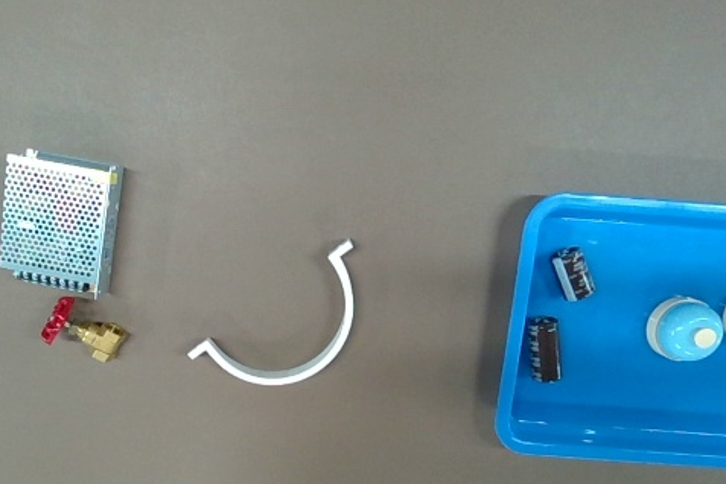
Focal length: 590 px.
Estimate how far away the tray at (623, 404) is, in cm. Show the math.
Actual size ≈ 26.4 cm
Edges: (637, 460), (654, 199)
Size in pixels = √((654 − 637)² + (460 − 199)²) = 262 px
Distance from the camera = focal length × actual size ÷ size in pixels = 590 × 26.4 ÷ 262 = 59.5 cm
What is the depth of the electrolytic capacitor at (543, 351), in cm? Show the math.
Actual size ≈ 6.5 cm
Edges: (542, 316), (545, 380)
Size in pixels = √((545 − 542)² + (380 − 316)²) = 64 px
Distance from the camera = focal length × actual size ÷ size in pixels = 590 × 6.5 ÷ 64 = 59.9 cm
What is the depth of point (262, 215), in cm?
58.7
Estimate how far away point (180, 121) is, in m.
0.571
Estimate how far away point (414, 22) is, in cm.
54.7
